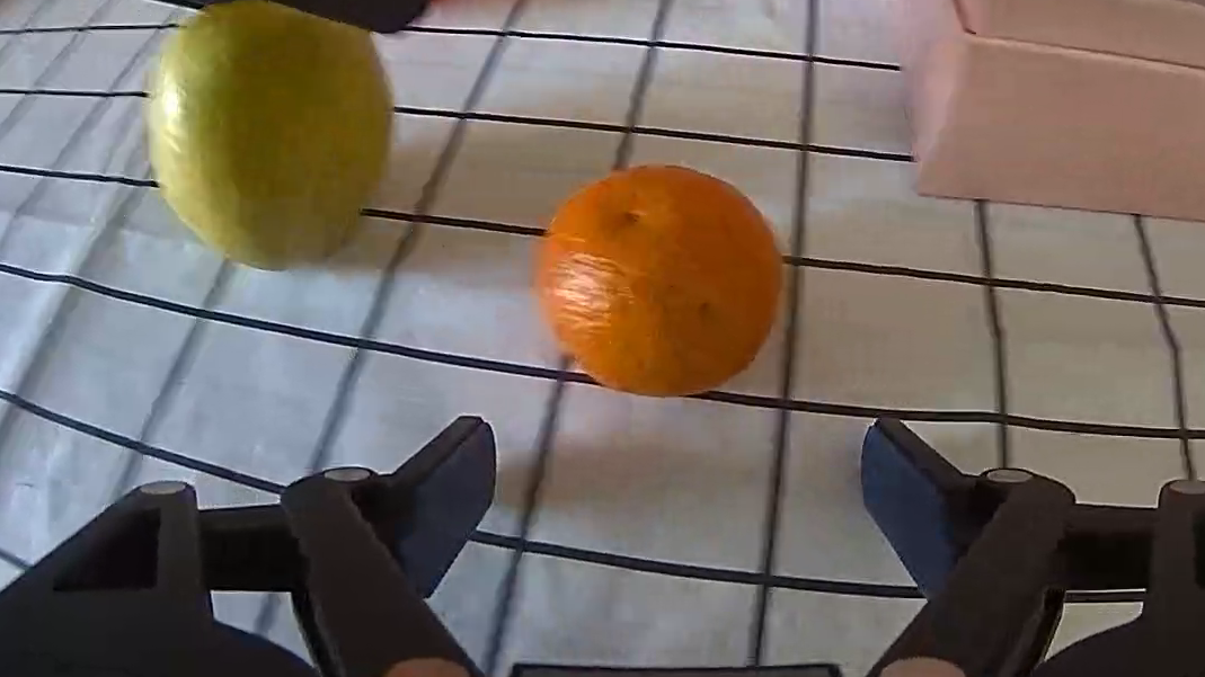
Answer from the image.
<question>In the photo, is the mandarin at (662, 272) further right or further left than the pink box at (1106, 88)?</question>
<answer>left</answer>
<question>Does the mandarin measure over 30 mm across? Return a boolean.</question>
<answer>True</answer>
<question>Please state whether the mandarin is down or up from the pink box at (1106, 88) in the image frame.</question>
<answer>down</answer>
